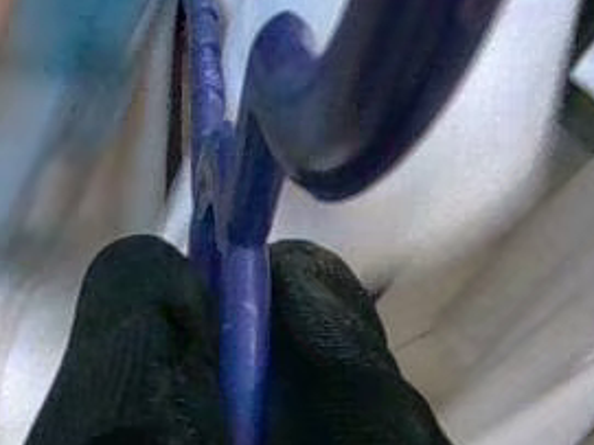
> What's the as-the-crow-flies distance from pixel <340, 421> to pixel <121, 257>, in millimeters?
24 millimeters
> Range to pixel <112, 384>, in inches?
2.5 inches
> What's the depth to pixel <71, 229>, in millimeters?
146 millimeters
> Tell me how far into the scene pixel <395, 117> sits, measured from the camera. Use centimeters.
7.0 centimeters
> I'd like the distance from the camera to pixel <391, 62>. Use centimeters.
6.8 centimeters
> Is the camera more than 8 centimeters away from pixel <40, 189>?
yes
